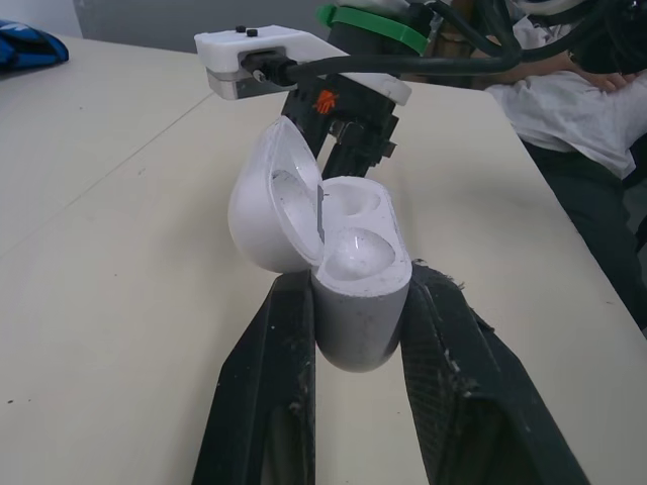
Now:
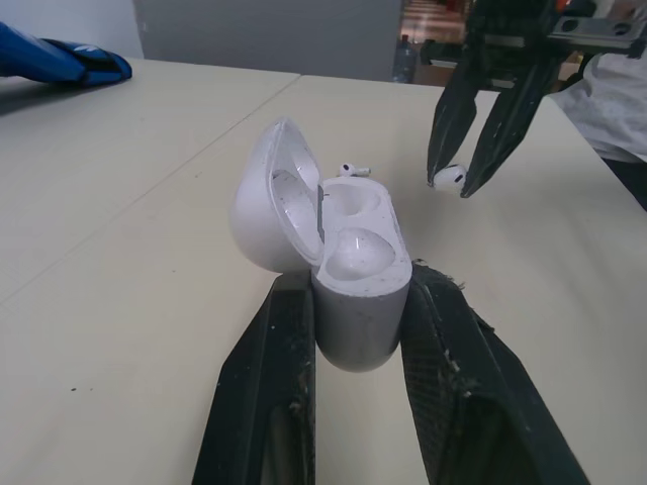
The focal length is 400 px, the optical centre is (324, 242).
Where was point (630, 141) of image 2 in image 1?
[564, 132]
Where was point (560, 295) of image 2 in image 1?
[481, 289]
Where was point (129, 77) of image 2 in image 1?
[66, 60]
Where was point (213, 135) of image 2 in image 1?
[157, 129]
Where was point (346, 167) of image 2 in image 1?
hidden
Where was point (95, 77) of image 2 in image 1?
[26, 59]
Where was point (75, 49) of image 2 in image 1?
[2, 27]
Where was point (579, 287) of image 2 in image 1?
[499, 281]
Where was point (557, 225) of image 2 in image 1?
[485, 221]
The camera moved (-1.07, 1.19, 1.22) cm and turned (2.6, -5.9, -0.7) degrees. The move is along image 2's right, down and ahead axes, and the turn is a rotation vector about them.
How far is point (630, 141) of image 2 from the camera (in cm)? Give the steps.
Same point in image 1: (564, 132)
Lens distortion: small
Corrected for the turn = (564, 132) rotated by (-2.6, 5.9, 0.7) degrees = (622, 148)
Parallax in x = 622 - 630 = -8 px, too small to triangulate
Estimated depth: about 88.8 cm
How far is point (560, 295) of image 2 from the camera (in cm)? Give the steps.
Same point in image 1: (481, 289)
Lens distortion: small
Corrected for the turn = (481, 289) rotated by (-2.6, 5.9, 0.7) degrees = (531, 313)
Parallax in x = 531 - 560 = -29 px
Pixels from centre = 531 - 324 = 207 px
Depth = (focal length * move right - pixels from centre * move ahead) / parallax = (400 * (-1.07) - 207 * 1.22) / (-29) = (-428 - 252.54) / (-29) = -680.54 / (-29) = 23.5 cm
